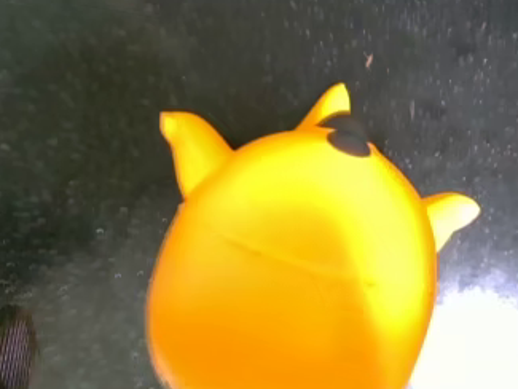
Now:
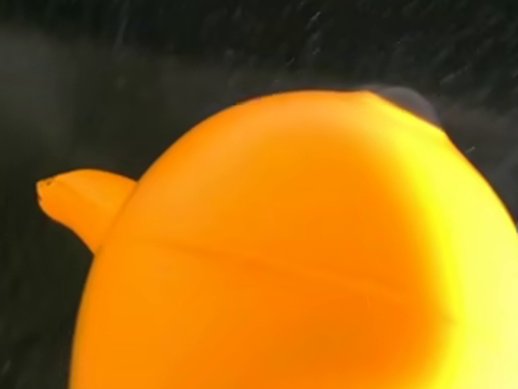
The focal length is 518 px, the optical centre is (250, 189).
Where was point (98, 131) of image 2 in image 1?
[181, 6]
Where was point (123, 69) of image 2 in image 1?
out of view
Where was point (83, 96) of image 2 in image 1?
out of view
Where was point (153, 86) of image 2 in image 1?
out of view
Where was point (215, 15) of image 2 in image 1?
out of view
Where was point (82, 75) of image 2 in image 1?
out of view
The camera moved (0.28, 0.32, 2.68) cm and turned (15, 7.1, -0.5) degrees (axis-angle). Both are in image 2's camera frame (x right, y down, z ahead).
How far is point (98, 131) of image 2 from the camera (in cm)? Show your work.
Same point in image 1: (181, 6)
Lens distortion: small
Corrected for the turn = (181, 6) rotated by (-15, -7.1, 0.5) degrees = (121, 145)
Shift in x = 121 − 98 = 23 px
Pixels from centre = 121 − 250 = -129 px
Depth = (focal length × move right − pixels from centre × move ahead) / shift = (518 × 0.28 − (-129) × 2.68) / 23 = (145.04 − (-345.72)) / 23 = 490.76 / 23 = 21.3 cm
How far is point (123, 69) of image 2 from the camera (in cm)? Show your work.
Same point in image 1: out of view, so can't triangulate
Depth by eye ≈ 21.3 cm
